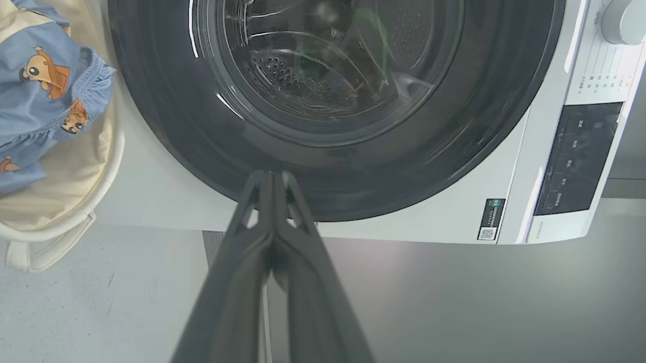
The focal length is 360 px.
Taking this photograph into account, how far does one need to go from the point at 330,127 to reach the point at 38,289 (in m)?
0.584

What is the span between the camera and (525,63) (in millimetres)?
386

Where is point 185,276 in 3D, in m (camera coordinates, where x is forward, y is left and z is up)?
(1.250, 0.476, -0.329)

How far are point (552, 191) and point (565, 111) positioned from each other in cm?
11.1

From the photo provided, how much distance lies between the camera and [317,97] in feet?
1.540

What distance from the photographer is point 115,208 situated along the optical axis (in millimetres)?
552

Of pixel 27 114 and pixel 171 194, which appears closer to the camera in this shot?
pixel 27 114

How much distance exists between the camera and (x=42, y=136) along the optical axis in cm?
30.3

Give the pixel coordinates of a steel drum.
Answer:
(329, 76)

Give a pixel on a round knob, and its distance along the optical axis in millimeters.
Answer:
(627, 18), 388 millimeters

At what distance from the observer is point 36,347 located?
0.604m

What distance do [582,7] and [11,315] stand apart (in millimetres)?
894

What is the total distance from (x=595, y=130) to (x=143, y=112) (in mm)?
556

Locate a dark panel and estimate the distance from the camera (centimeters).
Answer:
(576,158), 48.2 centimeters

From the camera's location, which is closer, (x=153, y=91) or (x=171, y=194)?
(x=153, y=91)

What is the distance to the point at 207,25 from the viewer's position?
411 millimetres

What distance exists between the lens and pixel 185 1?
0.382 m

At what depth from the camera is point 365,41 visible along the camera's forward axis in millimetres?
434

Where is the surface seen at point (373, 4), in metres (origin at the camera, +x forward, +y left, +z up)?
(0.413, -0.060, 0.208)
